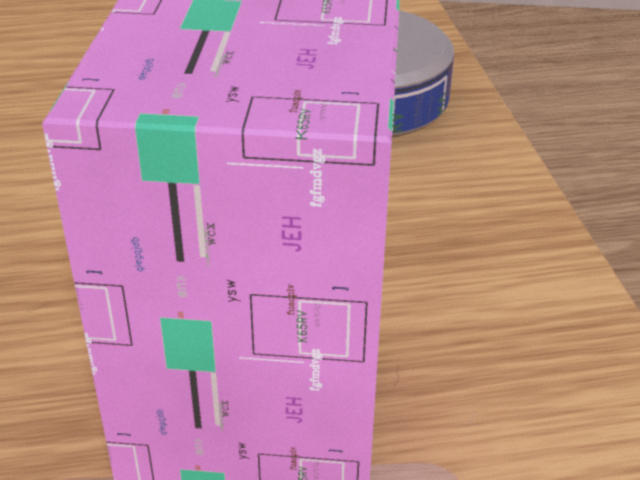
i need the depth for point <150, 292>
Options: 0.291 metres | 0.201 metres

0.201 metres

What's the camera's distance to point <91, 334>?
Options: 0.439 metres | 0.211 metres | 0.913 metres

0.211 metres

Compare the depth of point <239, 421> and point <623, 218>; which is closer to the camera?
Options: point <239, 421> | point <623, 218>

point <239, 421>

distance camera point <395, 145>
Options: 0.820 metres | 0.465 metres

0.465 metres

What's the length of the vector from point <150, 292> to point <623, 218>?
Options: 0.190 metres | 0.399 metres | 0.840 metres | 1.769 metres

1.769 metres

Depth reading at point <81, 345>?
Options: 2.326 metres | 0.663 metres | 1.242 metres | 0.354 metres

0.354 metres

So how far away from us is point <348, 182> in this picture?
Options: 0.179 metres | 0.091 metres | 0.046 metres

0.179 metres

